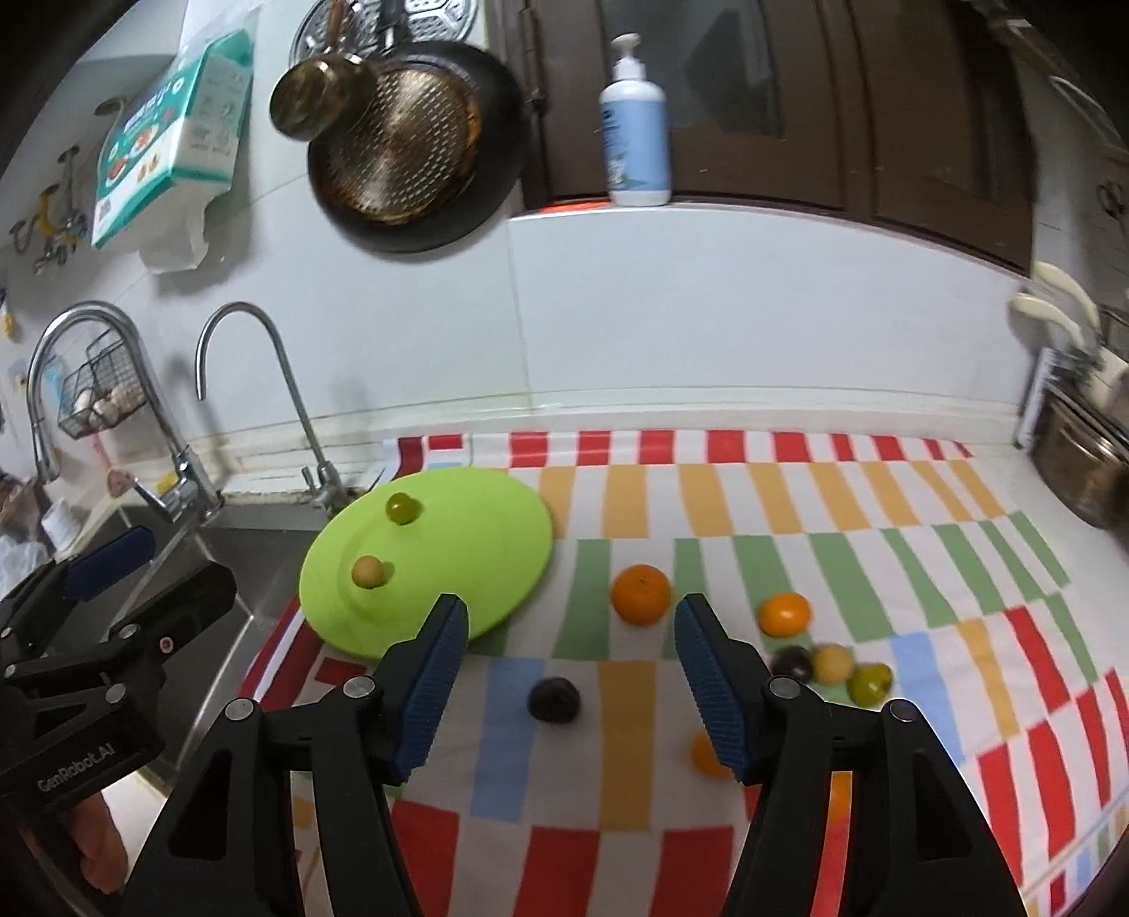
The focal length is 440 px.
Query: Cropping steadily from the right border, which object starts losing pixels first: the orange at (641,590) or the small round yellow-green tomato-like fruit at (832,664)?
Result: the small round yellow-green tomato-like fruit
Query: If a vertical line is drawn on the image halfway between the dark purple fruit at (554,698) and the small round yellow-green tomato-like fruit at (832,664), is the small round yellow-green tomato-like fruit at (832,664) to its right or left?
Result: right
